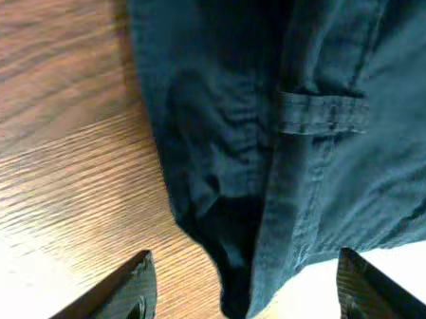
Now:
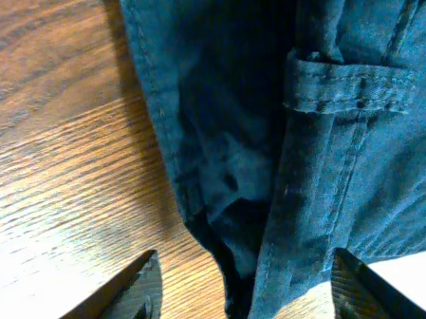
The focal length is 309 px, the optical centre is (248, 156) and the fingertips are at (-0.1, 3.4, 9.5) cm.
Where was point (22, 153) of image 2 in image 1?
[30, 159]
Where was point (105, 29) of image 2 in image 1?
[111, 59]
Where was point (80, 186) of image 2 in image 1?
[78, 188]
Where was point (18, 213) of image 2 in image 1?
[22, 211]
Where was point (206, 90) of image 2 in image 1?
[196, 108]
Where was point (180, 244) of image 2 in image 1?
[163, 241]
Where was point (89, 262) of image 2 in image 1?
[80, 256]
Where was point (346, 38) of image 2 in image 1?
[320, 76]
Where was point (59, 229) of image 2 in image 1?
[57, 226]
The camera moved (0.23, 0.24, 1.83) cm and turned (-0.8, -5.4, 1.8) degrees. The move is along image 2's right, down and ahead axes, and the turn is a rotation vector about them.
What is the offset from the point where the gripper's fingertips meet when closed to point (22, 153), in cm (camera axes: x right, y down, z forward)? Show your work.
In image 1: (30, 159)
Lens distortion: small
Corrected for the turn = (30, 159) rotated by (0.8, 5.4, -1.8) degrees = (71, 161)
Shift in x = 71 − 22 = 49 px
Pixels from centre = 71 − 248 = -177 px
Depth = (focal length × move right − pixels from centre × move ahead) ÷ shift = (309 × 0.23 − (-177) × 1.83) ÷ 49 = (71.07 − (-323.91)) ÷ 49 = 394.98 ÷ 49 = 8.1 cm
Right of the camera = (x − centre x) × depth ÷ focal length = (22 − 248) × 8.1 ÷ 309 = -5.9 cm
Down from the camera = (y − centre y) × depth ÷ focal length = (153 − 156) × 8.1 ÷ 309 = -0.1 cm
Offset = (right, down, depth) − fingertips = (-5.9, -0.1, 8.1) − (-0.1, 3.4, 9.5) = (-5.8, -3.5, -1.4) cm
If I closed now, would that point be between the fingertips? no
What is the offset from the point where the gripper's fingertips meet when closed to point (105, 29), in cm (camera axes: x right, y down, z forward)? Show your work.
In image 1: (111, 59)
Lens distortion: small
Corrected for the turn = (111, 59) rotated by (0.8, 5.4, -1.8) degrees = (141, 62)
Shift in x = 141 − 105 = 36 px
Pixels from centre = 141 − 248 = -107 px
Depth = (focal length × move right − pixels from centre × move ahead) ÷ shift = (309 × 0.23 − (-107) × 1.83) ÷ 36 = (71.07 − (-195.81)) ÷ 36 = 266.88 ÷ 36 = 7.4 cm
Right of the camera = (x − centre x) × depth ÷ focal length = (105 − 248) × 7.4 ÷ 309 = -3.4 cm
Down from the camera = (y − centre y) × depth ÷ focal length = (29 − 156) × 7.4 ÷ 309 = -3.0 cm
Offset = (right, down, depth) − fingertips = (-3.4, -3.0, 7.4) − (-0.1, 3.4, 9.5) = (-3.3, -6.4, -2.1) cm
If I closed now, would that point be between the fingertips? no
